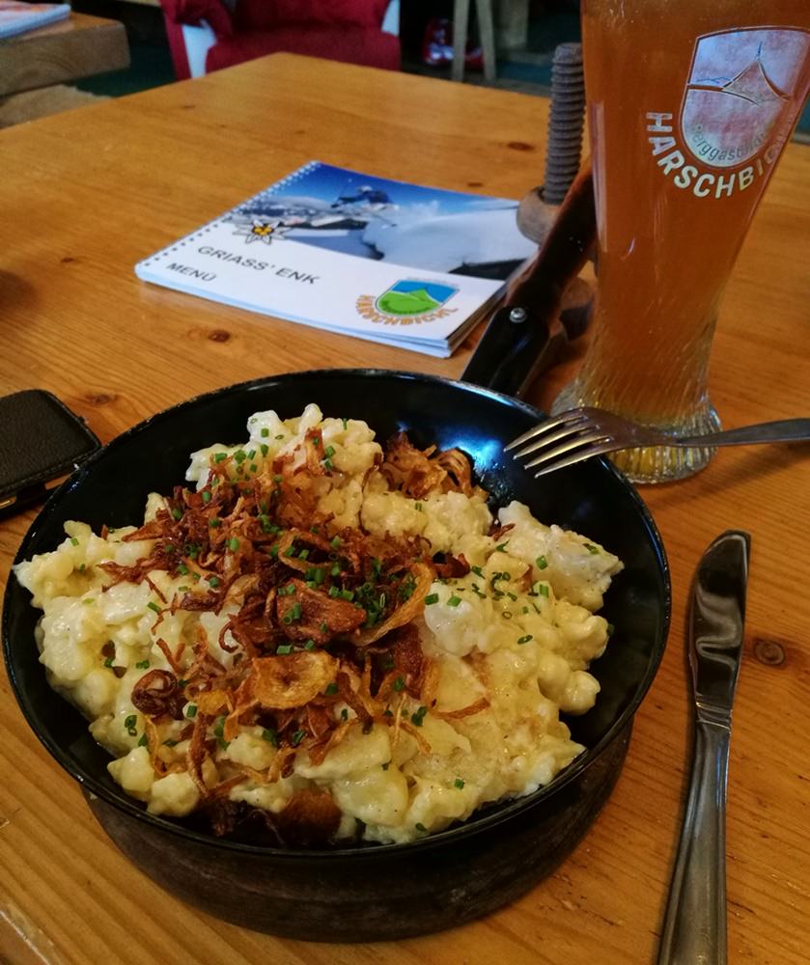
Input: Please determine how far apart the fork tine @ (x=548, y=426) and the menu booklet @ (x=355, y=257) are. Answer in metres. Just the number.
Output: 0.230
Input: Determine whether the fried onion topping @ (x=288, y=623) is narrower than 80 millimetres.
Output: No
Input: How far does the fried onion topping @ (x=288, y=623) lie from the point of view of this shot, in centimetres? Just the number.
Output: 39.5
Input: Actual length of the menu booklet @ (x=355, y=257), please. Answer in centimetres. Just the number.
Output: 20.1
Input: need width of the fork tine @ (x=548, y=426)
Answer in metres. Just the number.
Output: 0.004
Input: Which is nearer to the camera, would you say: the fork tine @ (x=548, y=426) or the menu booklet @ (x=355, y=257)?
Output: fork tine
